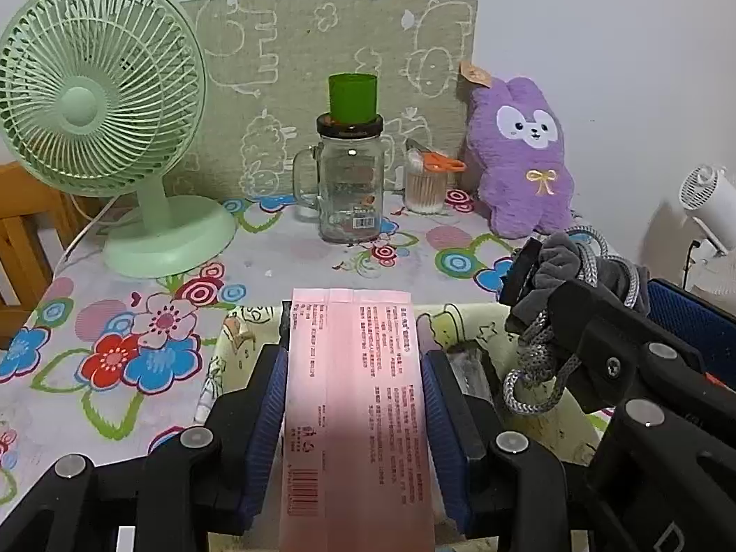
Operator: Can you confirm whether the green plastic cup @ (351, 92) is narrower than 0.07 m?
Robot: Yes.
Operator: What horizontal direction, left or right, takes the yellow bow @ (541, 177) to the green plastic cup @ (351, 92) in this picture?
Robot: Left.
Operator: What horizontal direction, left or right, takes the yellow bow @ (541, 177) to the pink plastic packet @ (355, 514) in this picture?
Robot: Left.
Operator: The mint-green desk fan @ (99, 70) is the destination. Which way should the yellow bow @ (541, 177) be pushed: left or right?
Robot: Left.
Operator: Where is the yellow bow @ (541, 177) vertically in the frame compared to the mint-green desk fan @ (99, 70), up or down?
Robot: Down.
